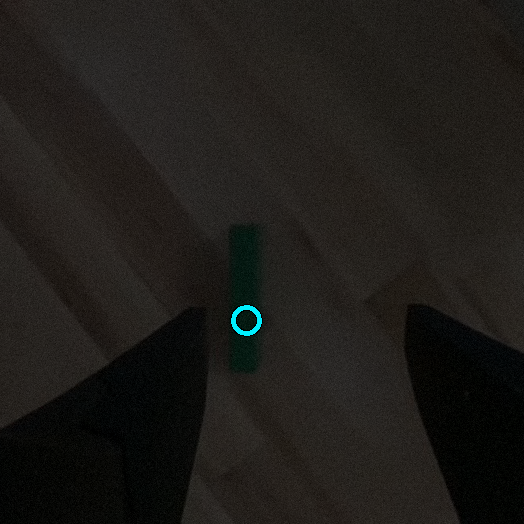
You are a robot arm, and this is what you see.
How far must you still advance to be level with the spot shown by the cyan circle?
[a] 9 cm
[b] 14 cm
b

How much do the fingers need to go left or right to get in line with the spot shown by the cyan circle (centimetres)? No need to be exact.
Left by 2 cm

